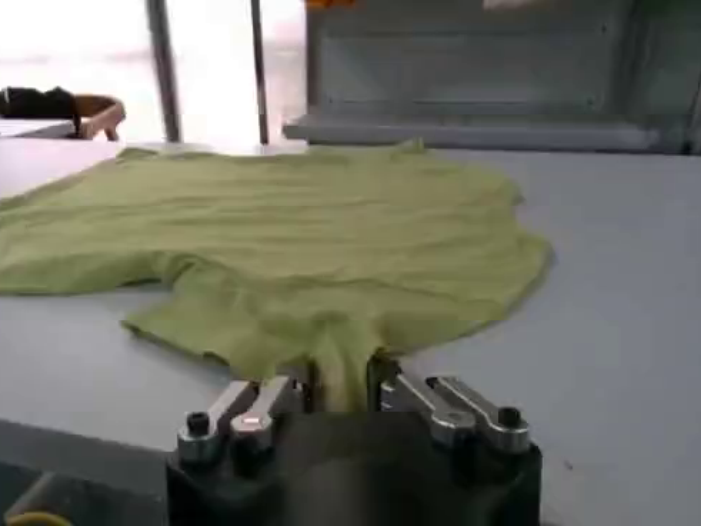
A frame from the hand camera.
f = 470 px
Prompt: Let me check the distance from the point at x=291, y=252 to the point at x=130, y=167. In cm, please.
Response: 37.0

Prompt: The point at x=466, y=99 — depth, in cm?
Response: 151.4

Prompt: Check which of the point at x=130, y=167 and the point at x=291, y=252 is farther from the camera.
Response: point at x=130, y=167

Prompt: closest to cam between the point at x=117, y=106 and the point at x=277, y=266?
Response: point at x=277, y=266

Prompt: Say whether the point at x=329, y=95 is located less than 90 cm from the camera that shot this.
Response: nope

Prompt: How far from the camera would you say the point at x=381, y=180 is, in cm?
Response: 53.5

